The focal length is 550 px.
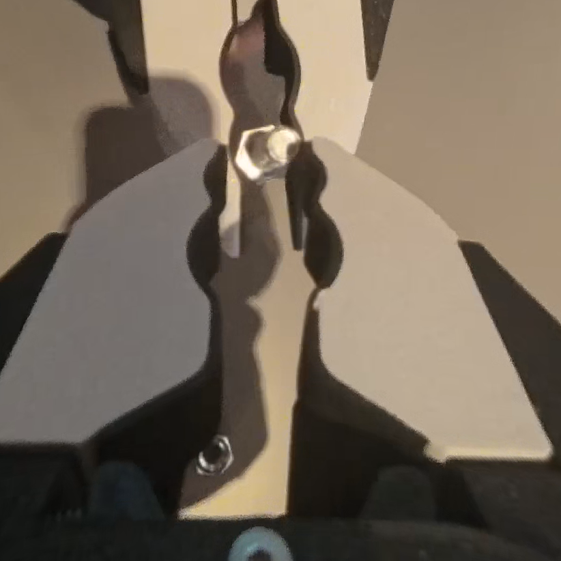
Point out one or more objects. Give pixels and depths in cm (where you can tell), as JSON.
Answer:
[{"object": "bolt", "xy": [265, 153], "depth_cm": 15.0}, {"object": "loose nut", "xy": [213, 458]}]

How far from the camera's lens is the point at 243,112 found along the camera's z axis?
28.2 cm

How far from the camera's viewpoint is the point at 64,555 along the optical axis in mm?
54

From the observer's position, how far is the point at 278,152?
5.82 inches

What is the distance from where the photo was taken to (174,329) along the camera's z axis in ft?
0.259

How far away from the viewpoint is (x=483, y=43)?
31.1 centimetres

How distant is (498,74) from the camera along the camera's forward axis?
312 mm

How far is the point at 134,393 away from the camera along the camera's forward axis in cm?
7.1
